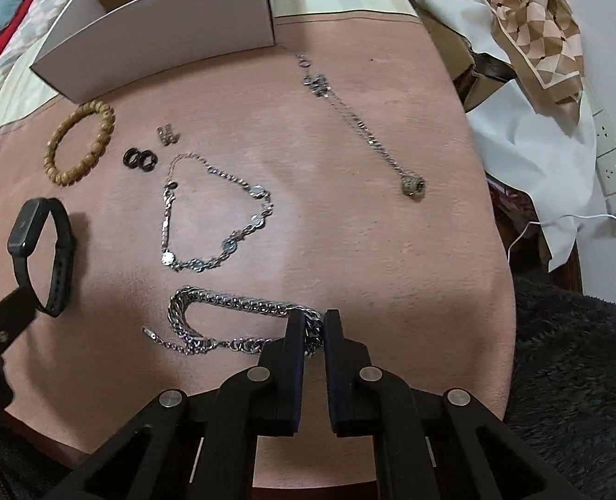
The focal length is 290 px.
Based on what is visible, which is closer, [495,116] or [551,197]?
[551,197]

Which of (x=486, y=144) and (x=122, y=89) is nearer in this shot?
(x=122, y=89)

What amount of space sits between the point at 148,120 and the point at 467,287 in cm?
22.4

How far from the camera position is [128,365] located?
13.8cm

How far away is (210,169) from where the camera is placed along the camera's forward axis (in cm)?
14.9

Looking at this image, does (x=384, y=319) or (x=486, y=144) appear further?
(x=486, y=144)

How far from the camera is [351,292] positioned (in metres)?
0.141

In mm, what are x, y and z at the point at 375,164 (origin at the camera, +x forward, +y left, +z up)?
(148, -37, 47)

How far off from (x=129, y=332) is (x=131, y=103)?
15.9cm

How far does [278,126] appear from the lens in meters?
0.152

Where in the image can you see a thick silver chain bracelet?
(222, 301)

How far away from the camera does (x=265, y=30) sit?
14.4 centimetres

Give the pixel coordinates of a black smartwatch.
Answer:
(40, 246)

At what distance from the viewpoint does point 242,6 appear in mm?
119

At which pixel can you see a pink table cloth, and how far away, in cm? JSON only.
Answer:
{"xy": [339, 208], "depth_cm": 14.6}

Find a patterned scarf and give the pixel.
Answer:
[533,24]

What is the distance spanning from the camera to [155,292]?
0.143 metres

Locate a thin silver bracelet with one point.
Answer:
(213, 218)

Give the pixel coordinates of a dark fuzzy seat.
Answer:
(583,369)

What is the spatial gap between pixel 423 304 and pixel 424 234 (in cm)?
3.7

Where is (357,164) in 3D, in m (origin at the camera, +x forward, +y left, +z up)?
(0.148, -0.027, 0.046)

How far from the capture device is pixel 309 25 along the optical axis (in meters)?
0.162
